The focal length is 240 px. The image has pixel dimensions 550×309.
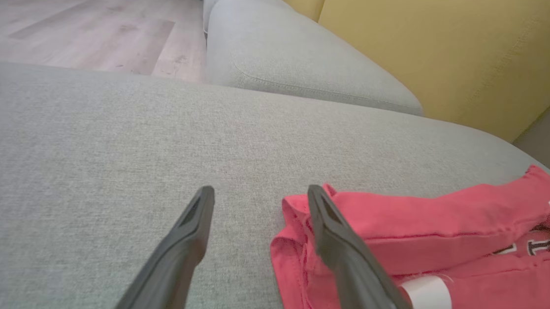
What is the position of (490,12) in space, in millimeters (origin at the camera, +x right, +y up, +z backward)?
(530, 350, -618)

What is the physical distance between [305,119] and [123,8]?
2.444 metres

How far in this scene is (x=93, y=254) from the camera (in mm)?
116

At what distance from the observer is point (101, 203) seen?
0.140 m

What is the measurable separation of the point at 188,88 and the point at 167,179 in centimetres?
17.2

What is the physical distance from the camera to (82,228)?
0.410ft

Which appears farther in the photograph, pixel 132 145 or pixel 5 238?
pixel 132 145

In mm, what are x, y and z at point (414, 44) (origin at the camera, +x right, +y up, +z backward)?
(448, 356, -818)

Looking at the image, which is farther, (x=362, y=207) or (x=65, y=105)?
(x=65, y=105)

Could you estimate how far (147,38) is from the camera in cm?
153.2

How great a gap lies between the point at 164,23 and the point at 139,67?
0.960m

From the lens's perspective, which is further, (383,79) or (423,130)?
(383,79)

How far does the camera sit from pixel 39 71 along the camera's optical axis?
0.257 m

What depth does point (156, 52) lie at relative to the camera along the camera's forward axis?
1.391m

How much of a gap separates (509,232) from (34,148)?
346 millimetres

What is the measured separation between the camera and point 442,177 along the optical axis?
272mm

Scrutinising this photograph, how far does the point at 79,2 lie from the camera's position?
181.7 cm
